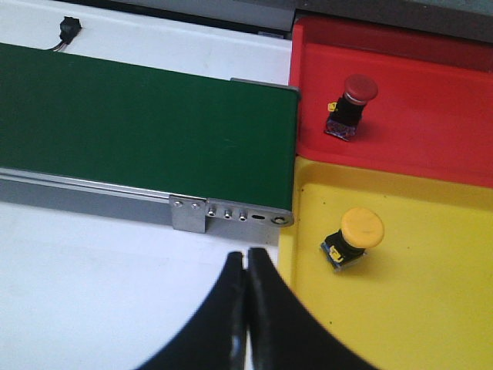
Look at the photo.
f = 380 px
> If the next step is backing off from the yellow button at (362, 227), which way, right or left in the camera image, should the gripper head?
left
> Coming at the yellow button at (362, 227) from the side opposite the gripper: is that from the left or right in the image?
right
> If the camera pans right, does the red button at (362, 88) leave the frame later or earlier than whatever is at the centre right now?
later
> After a vertical flip of this frame, where would the bright yellow tray at (411, 307) appear: right or left?
right
